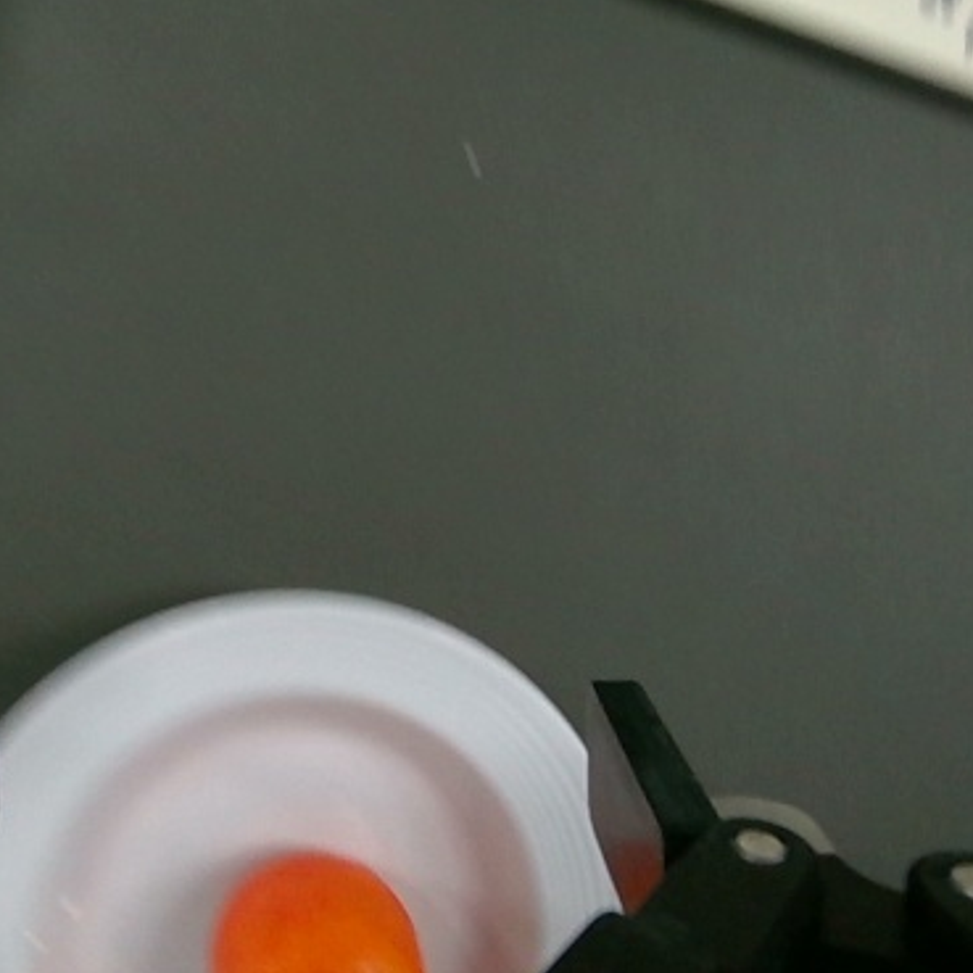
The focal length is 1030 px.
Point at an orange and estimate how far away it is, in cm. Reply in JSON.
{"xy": [312, 918], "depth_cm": 30.7}
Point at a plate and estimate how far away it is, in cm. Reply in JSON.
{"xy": [241, 729], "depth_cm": 32.5}
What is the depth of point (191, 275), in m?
0.336
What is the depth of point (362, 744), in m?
0.331
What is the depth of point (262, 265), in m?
0.340
